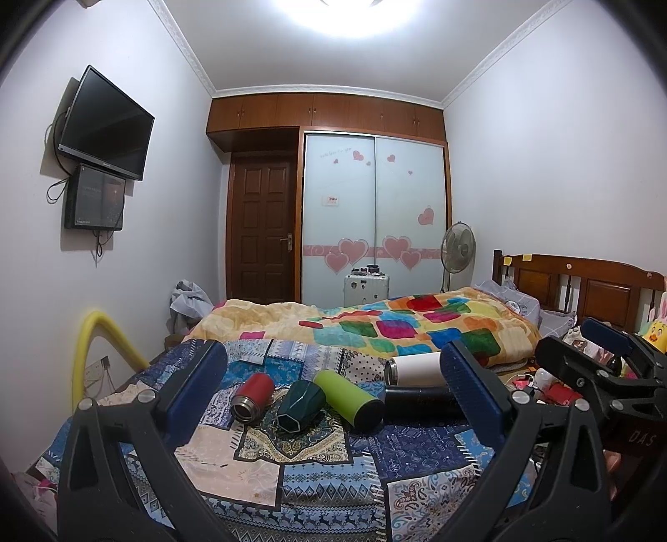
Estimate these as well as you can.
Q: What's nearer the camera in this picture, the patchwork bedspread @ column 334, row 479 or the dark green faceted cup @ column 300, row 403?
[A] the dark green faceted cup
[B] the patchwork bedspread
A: [B] the patchwork bedspread
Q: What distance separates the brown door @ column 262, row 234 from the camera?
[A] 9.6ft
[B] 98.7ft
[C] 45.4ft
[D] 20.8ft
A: [A] 9.6ft
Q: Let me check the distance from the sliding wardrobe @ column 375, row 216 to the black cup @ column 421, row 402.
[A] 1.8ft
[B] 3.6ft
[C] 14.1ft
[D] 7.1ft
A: [D] 7.1ft
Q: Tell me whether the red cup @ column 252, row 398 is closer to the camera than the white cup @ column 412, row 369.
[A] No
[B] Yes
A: [B] Yes
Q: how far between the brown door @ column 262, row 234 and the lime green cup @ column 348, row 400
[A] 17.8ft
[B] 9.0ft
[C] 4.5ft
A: [B] 9.0ft
